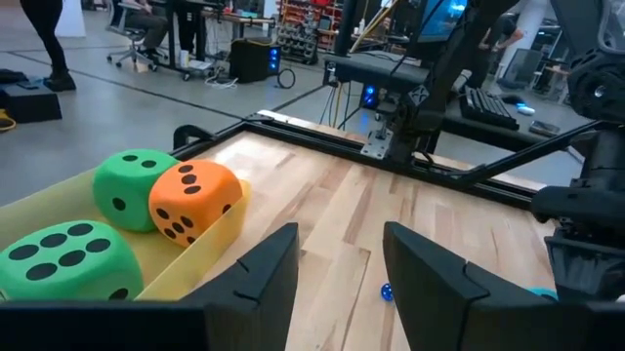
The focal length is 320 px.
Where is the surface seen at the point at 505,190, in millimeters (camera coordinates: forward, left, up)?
(653, -395, -25)

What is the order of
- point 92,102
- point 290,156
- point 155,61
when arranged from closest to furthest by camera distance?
1. point 290,156
2. point 92,102
3. point 155,61

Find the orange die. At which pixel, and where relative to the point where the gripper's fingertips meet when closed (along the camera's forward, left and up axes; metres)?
(193, 200), offset (0.221, 0.138, -0.004)

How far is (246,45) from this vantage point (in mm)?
4523

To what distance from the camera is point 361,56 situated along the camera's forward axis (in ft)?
3.906

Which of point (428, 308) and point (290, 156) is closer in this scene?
point (428, 308)

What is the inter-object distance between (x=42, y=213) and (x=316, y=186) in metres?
0.380

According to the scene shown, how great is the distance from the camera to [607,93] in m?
0.307

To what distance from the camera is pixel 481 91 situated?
1210 mm

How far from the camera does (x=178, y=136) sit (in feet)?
2.047

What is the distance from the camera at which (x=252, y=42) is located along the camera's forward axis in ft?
15.010

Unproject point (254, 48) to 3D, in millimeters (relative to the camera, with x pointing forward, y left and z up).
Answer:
(4619, 894, 1911)

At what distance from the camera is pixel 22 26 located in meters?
4.937

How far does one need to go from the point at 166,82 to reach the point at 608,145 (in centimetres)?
471.2

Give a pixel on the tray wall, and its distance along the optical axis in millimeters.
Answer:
(190, 258), 303 millimeters

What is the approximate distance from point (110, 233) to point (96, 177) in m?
0.128

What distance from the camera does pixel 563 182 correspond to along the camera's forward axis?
2.898 metres

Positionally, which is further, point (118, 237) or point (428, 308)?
point (118, 237)

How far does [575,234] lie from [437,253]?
0.303 metres
